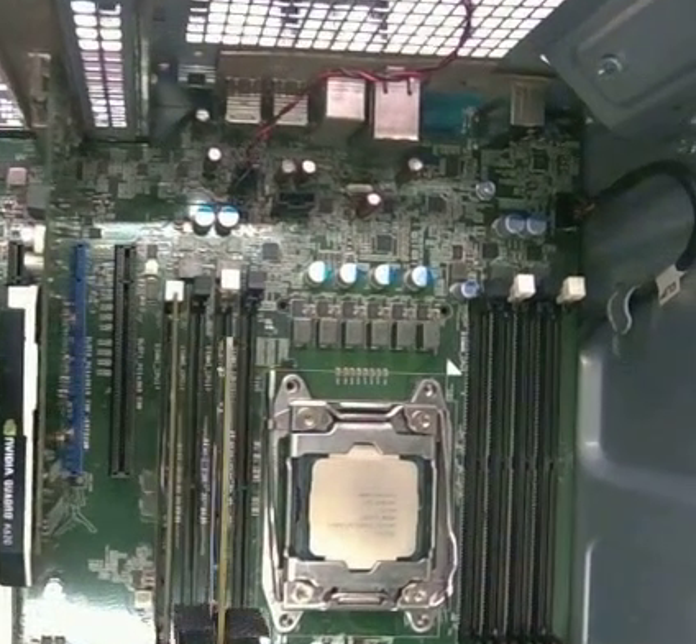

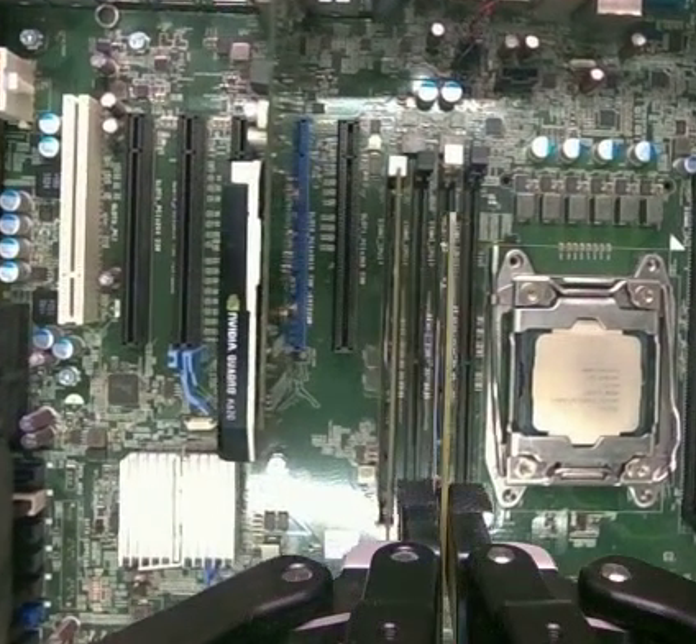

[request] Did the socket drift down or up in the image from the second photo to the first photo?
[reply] down
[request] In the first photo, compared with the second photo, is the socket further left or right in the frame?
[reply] left
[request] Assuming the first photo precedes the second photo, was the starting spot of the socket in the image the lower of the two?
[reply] yes
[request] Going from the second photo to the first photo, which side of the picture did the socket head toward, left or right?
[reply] left
